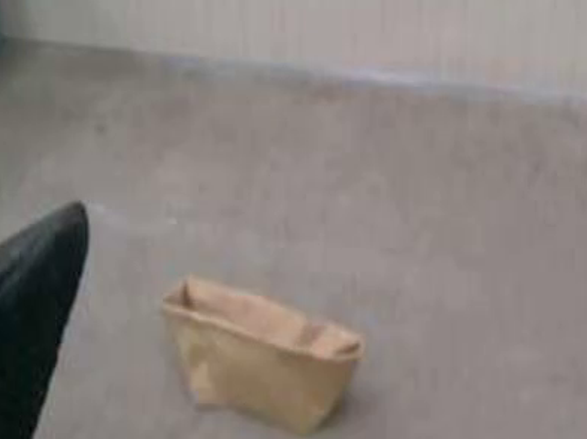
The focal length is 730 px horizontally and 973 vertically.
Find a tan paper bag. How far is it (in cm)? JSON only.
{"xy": [269, 363], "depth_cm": 65.8}
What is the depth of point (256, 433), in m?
0.672
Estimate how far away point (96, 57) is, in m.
1.320
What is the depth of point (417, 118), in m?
1.165
